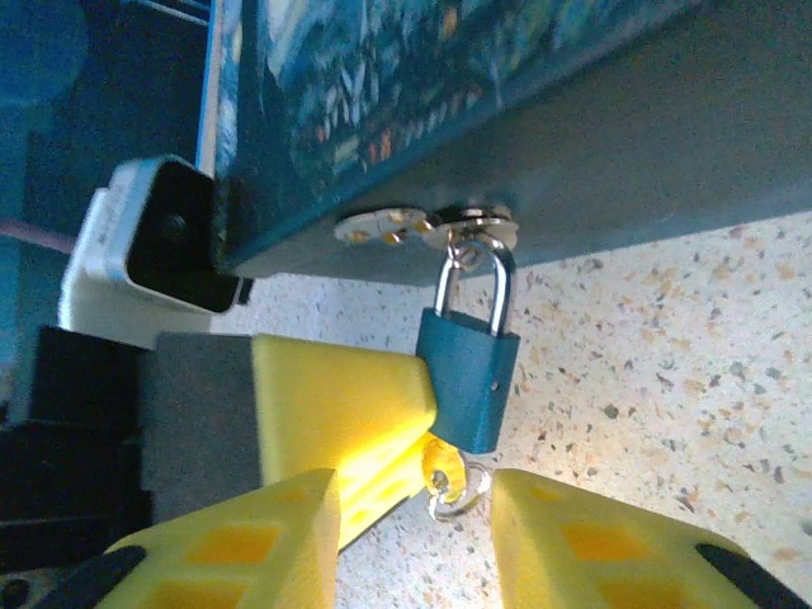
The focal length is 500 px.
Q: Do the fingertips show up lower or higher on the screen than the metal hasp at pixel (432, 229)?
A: lower
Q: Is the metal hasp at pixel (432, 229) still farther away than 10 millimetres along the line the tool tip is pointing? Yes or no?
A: yes
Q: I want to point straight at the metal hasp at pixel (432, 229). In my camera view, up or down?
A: up
